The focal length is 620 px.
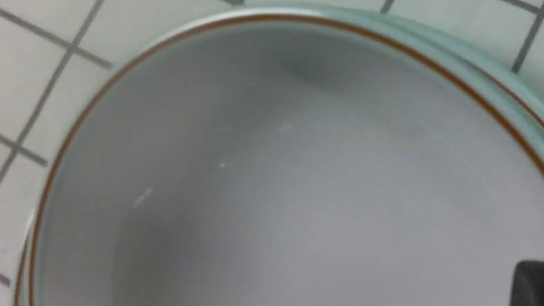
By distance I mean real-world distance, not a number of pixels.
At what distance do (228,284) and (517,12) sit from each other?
13.0cm

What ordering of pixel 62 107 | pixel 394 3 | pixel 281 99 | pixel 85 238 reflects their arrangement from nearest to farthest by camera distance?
pixel 281 99 < pixel 85 238 < pixel 394 3 < pixel 62 107

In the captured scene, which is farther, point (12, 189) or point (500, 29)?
point (12, 189)

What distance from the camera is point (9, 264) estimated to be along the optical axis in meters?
0.23

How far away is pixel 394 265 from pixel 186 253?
0.06 meters

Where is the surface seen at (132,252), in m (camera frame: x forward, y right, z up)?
(0.193, -0.041, -0.030)

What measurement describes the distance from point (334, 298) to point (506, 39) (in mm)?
103

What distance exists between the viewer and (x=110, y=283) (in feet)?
0.64

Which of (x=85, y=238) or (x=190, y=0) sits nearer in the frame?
(x=85, y=238)

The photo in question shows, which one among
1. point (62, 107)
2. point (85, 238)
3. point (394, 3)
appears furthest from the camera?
point (62, 107)

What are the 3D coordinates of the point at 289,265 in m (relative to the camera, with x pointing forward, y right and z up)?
(0.182, 0.005, -0.033)

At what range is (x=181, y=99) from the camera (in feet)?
0.56

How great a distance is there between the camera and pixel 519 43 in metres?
0.20

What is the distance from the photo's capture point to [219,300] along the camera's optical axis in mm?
190

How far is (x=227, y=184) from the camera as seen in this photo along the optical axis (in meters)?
0.18

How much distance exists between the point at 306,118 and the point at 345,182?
0.069 ft

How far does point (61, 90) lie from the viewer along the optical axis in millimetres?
235

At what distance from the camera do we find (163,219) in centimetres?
19.0

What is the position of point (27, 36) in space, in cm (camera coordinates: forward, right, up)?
(24.2, -8.9, 4.3)

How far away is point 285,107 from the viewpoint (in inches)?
6.67

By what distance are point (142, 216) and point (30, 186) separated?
62 mm

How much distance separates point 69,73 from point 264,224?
10.1 cm

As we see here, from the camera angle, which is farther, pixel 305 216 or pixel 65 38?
pixel 65 38
